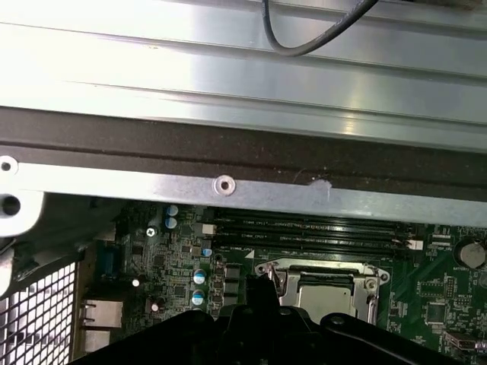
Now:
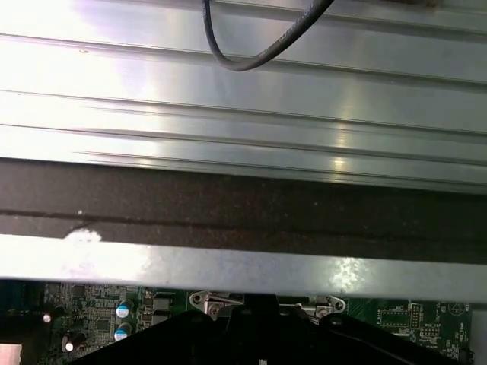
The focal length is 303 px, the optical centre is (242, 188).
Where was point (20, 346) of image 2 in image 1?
[121, 303]
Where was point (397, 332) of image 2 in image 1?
[434, 302]
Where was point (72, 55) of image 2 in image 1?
[145, 51]
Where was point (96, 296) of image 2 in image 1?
[173, 266]
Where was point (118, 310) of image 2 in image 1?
[195, 277]
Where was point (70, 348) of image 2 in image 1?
[155, 309]
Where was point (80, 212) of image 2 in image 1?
[323, 168]
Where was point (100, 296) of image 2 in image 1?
[176, 265]
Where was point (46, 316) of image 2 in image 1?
[134, 281]
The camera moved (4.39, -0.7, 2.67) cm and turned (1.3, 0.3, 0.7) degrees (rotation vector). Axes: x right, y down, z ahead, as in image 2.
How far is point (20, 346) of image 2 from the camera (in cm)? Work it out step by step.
In image 1: (121, 303)
Lens distortion: small
Without the rotation = (121, 303) rotated by (-1.3, -0.3, -0.7) degrees = (120, 313)
Parallax in x = 120 - 20 = 100 px
Pixels from centre = 120 - 242 = -122 px
Depth = (focal length * move right - pixels from centre * move ahead) / parallax = (303 * 4.39 - (-122) * 2.67) / 100 = (1330.17 - (-325.74)) / 100 = 1655.91 / 100 = 16.6 cm
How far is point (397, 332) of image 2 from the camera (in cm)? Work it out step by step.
In image 1: (434, 302)
Lens distortion: small
Without the rotation = (434, 302) rotated by (-1.3, -0.3, -0.7) degrees = (435, 307)
Parallax in x = 435 - 397 = 38 px
Pixels from centre = 435 - 242 = 193 px
Depth = (focal length * move right - pixels from centre * move ahead) / parallax = (303 * 4.39 - 193 * 2.67) / 38 = (1330.17 - 515.31) / 38 = 814.86 / 38 = 21.4 cm
